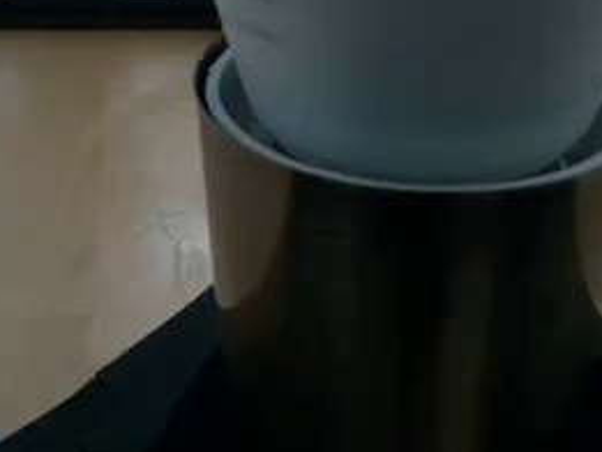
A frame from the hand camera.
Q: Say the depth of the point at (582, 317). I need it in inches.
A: 2.7
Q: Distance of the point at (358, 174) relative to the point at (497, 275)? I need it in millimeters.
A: 14
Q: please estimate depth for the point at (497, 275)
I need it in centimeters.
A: 6.0
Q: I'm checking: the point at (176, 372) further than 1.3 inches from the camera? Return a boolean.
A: True
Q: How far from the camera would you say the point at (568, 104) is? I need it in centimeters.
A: 5.8
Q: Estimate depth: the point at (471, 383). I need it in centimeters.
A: 6.7
